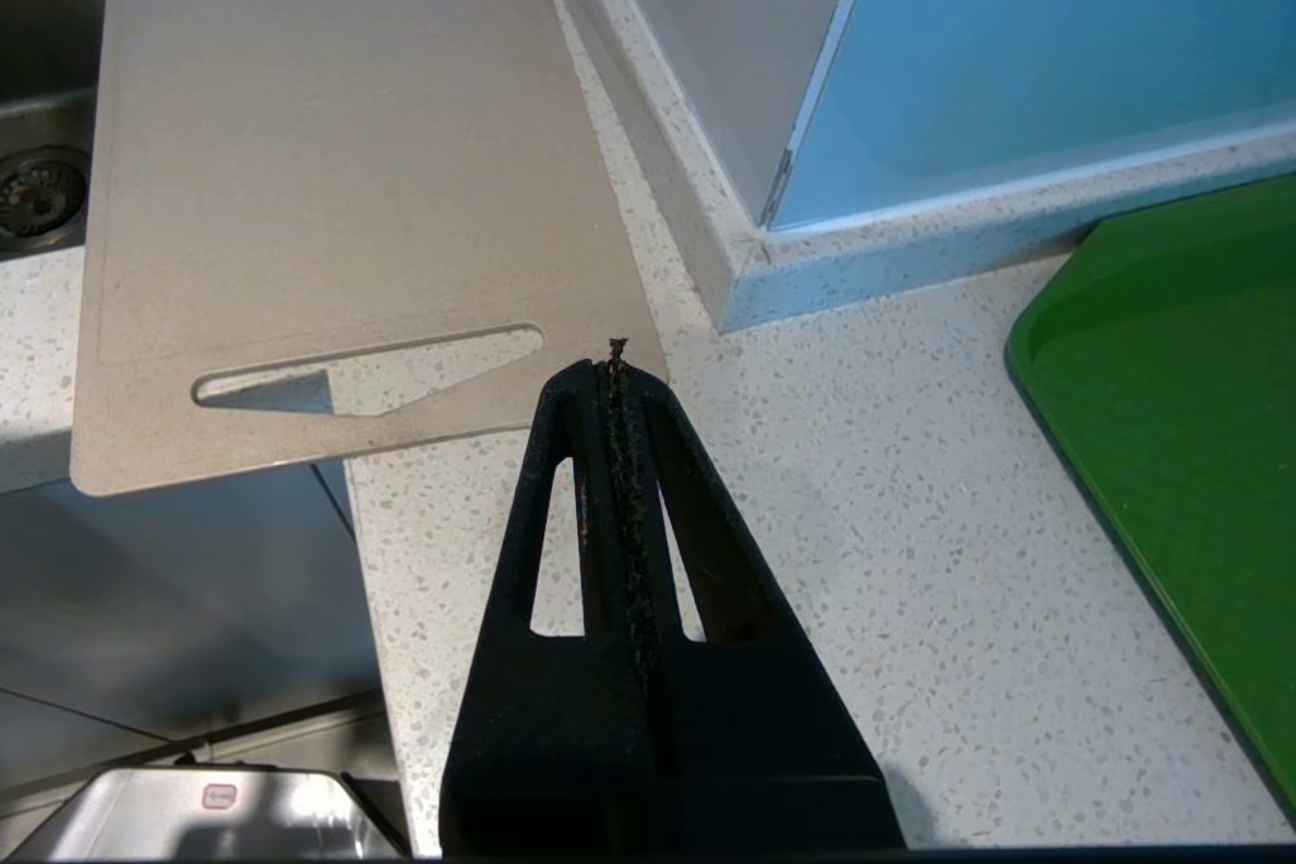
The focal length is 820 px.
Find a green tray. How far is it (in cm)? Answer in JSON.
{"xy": [1172, 335], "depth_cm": 36.7}
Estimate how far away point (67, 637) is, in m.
0.551
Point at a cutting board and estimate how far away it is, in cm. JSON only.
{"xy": [353, 196], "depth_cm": 39.4}
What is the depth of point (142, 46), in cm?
44.5
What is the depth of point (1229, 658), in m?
0.299
